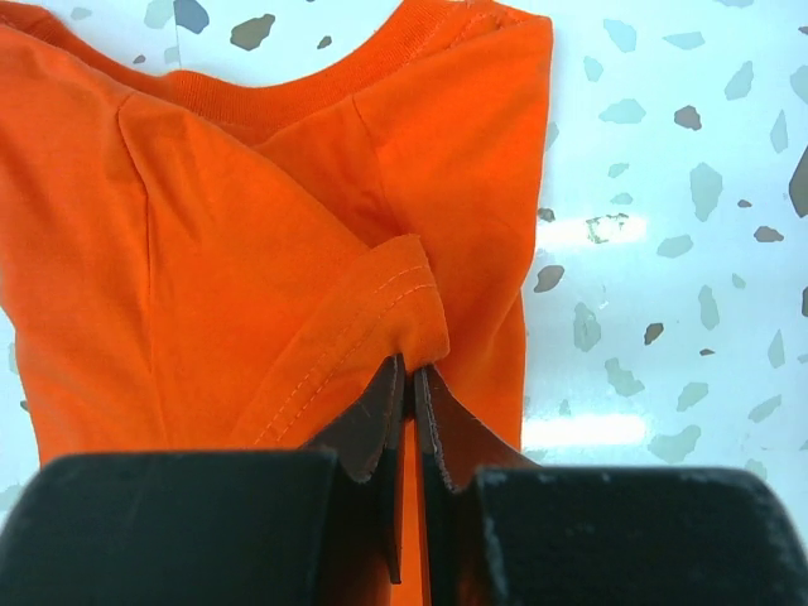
How much more must the gripper move forward for its fingers to be level with the orange cloth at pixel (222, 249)? Something like 5.7 cm.
Should the hand be moved left or right to match up with the orange cloth? For the orange cloth, it's left.
